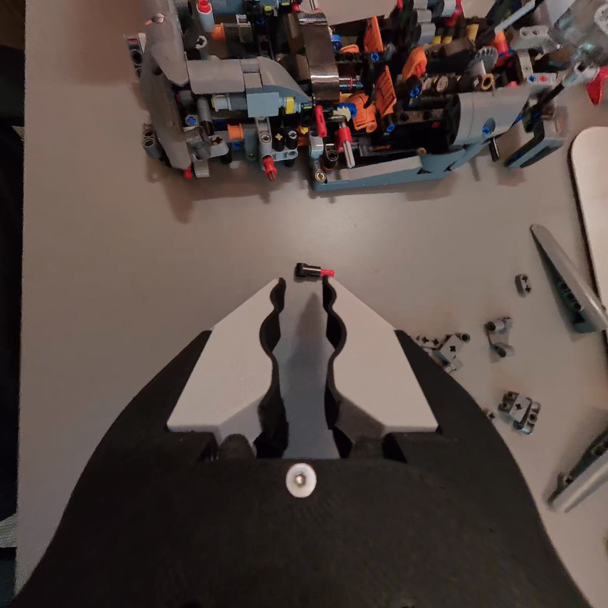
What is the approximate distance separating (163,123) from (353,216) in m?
0.12

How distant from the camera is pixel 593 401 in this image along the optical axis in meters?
0.19

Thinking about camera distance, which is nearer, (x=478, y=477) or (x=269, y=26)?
(x=478, y=477)

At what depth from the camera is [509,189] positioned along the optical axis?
0.20 meters

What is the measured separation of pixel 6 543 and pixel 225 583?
0.38m

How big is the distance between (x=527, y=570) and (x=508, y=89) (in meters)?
0.21

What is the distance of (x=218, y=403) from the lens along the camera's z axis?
6.8cm

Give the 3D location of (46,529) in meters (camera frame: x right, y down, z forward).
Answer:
(-0.135, 0.118, 0.133)

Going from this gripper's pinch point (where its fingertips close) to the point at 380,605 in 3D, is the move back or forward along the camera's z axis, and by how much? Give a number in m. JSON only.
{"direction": "back", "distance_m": 0.116}

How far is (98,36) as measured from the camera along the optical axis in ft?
0.55

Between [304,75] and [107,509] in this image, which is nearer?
[107,509]

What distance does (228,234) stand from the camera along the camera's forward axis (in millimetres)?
166

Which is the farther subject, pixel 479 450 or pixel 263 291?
pixel 263 291

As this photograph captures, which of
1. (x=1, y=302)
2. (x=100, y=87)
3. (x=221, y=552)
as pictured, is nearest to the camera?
(x=221, y=552)

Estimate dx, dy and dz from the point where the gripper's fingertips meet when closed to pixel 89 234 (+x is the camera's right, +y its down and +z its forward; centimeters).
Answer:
(-13.0, -2.7, 0.1)

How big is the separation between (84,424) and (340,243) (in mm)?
186

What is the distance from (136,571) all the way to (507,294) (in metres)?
0.23

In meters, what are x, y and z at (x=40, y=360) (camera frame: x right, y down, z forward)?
(-0.147, 0.032, 0.142)

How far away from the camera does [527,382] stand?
183 millimetres

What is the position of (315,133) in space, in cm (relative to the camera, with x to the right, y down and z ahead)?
(0.8, -10.9, 16.2)

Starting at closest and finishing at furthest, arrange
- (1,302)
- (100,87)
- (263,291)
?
1. (263,291)
2. (1,302)
3. (100,87)

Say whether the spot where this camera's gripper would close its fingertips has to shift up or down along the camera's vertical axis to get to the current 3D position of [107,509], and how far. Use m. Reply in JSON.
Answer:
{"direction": "down", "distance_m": 0.054}

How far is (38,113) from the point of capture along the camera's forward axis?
0.16 meters

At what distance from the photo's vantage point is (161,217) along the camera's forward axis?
0.528ft

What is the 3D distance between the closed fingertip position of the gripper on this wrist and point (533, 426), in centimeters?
18.2

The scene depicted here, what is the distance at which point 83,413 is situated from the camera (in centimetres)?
14.2

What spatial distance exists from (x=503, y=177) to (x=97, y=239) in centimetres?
29.0
